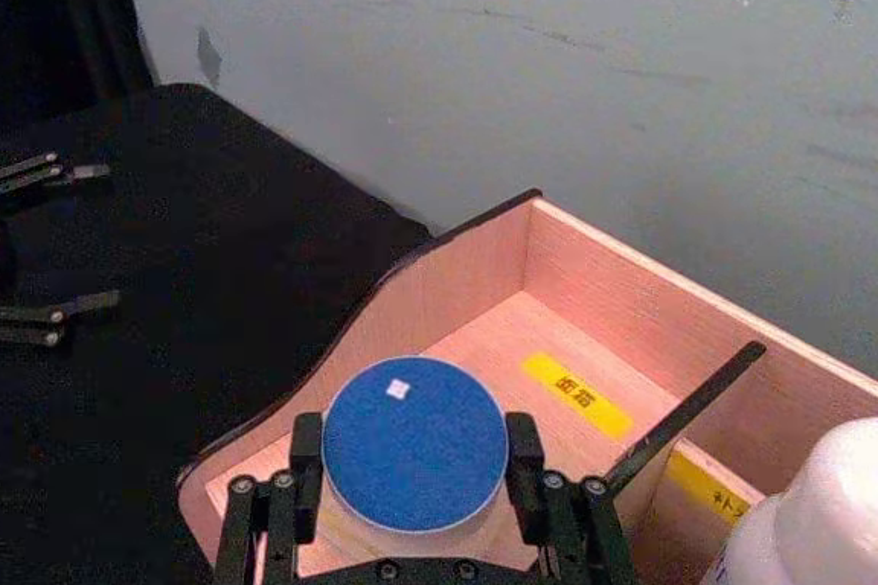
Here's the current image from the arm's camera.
Q: Is the blue lid near <416, 445> small enough across to fit a 7 cm opening? Reply YES or NO.
A: YES
Q: Camera distance of the blue lid near <416, 445>?
A: 15.1 cm
